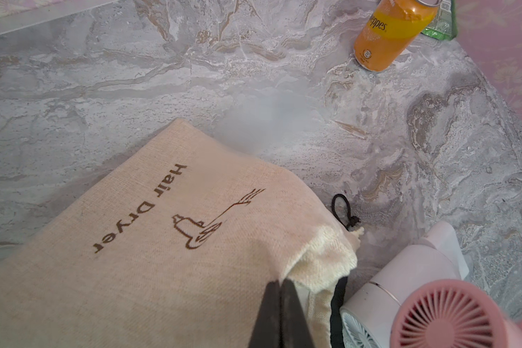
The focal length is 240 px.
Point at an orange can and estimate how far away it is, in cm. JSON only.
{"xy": [407, 9], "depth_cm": 28.2}
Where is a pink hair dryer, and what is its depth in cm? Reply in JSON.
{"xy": [454, 334], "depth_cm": 12.4}
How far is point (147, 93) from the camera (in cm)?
28.5
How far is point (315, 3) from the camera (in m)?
0.40
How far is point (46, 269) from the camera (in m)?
0.19
